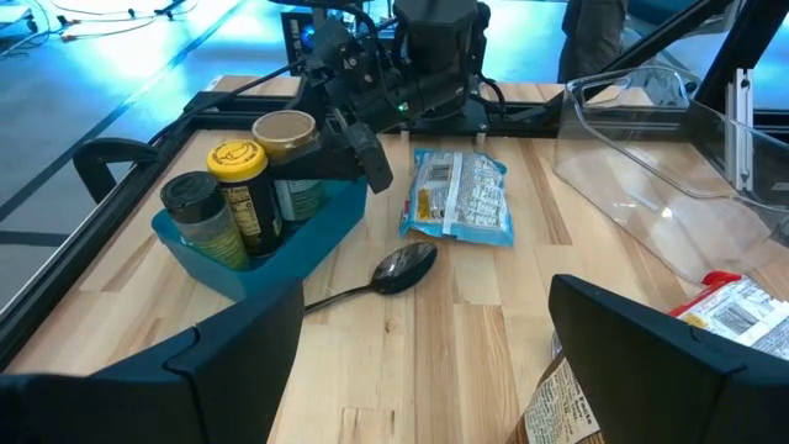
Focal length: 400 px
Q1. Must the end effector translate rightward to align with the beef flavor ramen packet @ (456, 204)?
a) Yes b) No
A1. a

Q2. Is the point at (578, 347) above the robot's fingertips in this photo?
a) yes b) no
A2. b

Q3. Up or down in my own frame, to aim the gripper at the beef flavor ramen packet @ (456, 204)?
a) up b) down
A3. b

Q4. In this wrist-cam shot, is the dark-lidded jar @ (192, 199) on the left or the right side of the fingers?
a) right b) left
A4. b

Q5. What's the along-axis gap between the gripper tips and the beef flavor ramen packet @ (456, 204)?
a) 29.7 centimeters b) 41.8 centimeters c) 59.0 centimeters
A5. a

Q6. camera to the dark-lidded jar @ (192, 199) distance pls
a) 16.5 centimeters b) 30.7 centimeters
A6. b

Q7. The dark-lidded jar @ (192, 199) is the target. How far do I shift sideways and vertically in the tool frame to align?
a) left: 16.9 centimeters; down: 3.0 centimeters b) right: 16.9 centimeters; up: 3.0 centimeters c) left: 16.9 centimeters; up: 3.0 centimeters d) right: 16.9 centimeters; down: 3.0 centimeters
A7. a

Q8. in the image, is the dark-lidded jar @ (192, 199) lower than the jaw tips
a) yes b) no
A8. b

